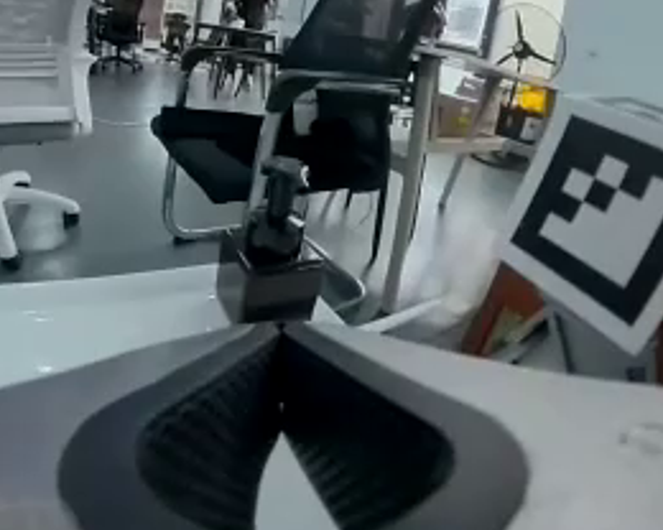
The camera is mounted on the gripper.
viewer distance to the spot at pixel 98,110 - 2.11 metres.
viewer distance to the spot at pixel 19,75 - 0.65 metres.
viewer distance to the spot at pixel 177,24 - 4.52 metres.
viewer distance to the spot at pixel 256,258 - 0.29 metres.
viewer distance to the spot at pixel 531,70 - 3.22 metres.
